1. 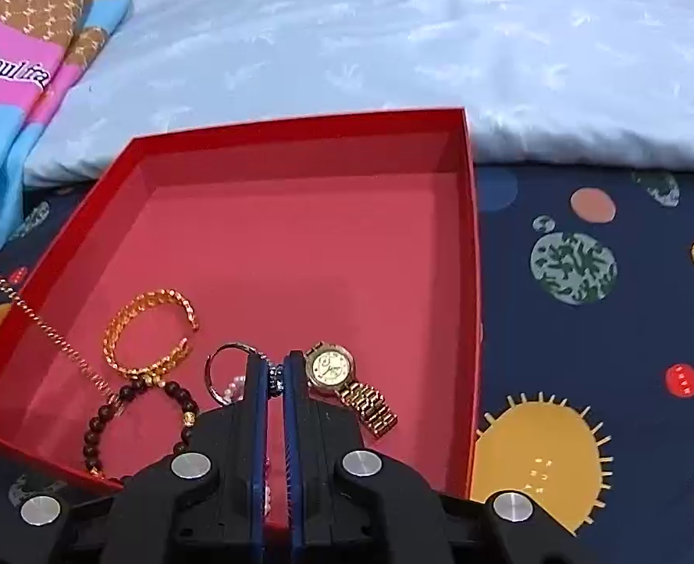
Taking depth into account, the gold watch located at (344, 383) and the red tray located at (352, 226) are 11.0 centimetres apart.
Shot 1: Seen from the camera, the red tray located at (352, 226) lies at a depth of 29.1 centimetres.
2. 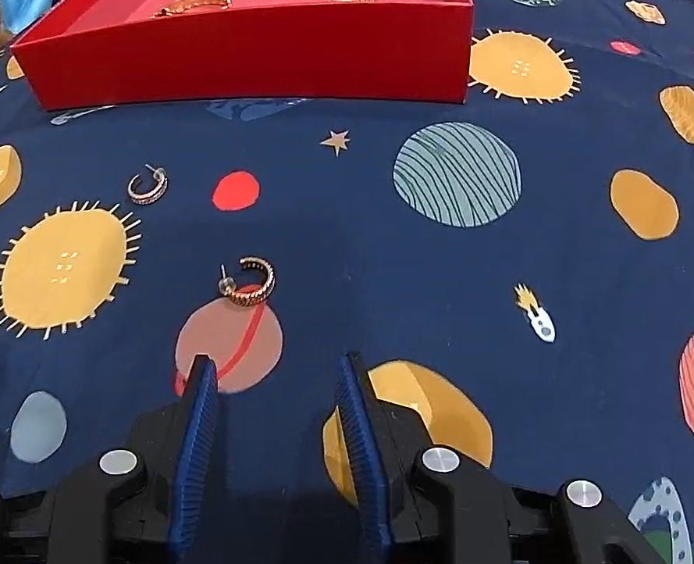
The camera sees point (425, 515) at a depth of 7.4 centimetres.
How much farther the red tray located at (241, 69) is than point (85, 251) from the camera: 2.8 centimetres.
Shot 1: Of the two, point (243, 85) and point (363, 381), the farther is point (243, 85).
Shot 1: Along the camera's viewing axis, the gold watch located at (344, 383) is 21.4 centimetres out.
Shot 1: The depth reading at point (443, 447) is 19.3 centimetres.
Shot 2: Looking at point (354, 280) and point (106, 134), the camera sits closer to point (354, 280).
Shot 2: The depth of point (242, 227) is 17.6 centimetres.
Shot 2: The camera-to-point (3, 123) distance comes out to 23.9 centimetres.
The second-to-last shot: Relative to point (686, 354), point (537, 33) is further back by 17.4 centimetres.
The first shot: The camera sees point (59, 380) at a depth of 24.3 centimetres.
